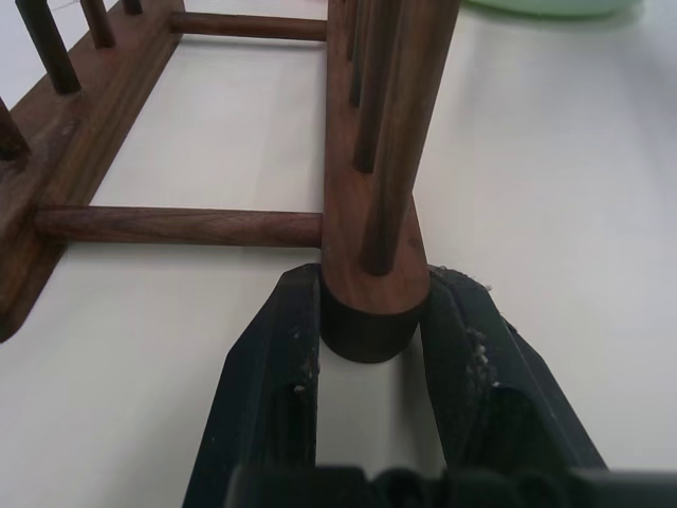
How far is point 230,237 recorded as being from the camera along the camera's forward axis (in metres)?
0.105

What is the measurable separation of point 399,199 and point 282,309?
0.092 feet

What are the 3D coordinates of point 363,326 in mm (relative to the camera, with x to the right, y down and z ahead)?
(5, 14, 82)

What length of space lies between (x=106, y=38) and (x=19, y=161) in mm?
66

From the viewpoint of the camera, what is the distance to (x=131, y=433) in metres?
0.089

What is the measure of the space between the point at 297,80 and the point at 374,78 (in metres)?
0.113

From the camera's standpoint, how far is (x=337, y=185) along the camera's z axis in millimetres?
103

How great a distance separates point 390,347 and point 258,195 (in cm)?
7.3

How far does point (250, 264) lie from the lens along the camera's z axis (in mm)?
117

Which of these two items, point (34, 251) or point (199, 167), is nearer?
point (34, 251)

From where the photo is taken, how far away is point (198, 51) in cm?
20.0

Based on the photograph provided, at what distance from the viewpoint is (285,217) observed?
10.4 cm

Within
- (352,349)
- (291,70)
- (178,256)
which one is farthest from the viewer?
(291,70)

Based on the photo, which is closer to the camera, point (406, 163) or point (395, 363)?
point (406, 163)

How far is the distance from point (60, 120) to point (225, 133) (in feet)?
0.181

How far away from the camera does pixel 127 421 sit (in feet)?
0.295

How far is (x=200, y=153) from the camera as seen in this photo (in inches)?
5.96

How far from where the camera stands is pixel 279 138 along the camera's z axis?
0.159m

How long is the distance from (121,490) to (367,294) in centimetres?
6.2

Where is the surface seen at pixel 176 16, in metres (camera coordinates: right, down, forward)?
(-0.076, -0.113, 0.193)

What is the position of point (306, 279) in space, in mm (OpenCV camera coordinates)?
(-6, 5, 84)

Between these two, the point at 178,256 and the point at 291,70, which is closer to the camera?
the point at 178,256

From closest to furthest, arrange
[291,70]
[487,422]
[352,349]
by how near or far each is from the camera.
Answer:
1. [487,422]
2. [352,349]
3. [291,70]
